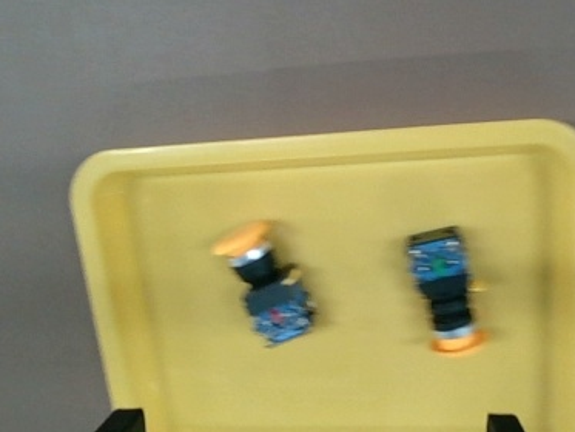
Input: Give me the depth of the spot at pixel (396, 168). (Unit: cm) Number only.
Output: 38.0
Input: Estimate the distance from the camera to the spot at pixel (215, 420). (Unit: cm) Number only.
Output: 46.4
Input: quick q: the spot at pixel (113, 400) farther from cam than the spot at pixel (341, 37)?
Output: Yes.
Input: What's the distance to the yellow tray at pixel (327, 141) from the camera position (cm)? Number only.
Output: 35.9
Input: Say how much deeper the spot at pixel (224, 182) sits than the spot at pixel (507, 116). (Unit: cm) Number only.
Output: 5.7
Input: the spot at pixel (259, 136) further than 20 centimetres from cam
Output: Yes.
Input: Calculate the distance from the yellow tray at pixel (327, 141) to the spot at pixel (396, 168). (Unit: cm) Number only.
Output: 5.2
